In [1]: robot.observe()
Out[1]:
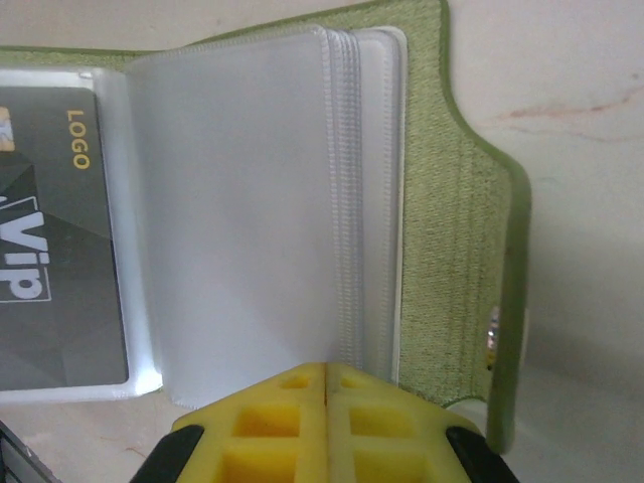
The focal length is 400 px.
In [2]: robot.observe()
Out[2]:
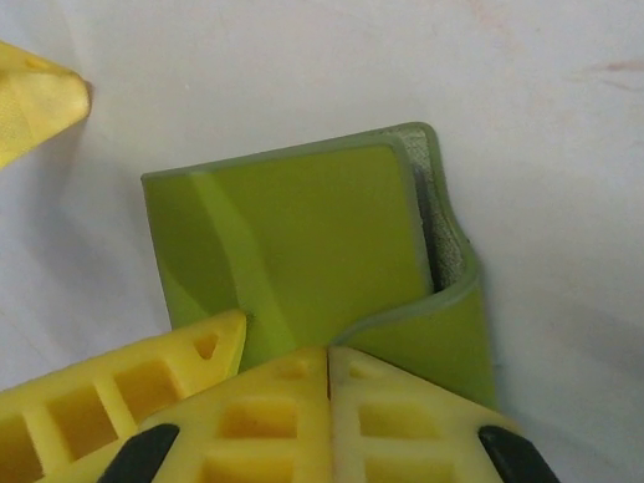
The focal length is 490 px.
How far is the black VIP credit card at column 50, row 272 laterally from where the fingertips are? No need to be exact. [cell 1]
Around 8 cm left.

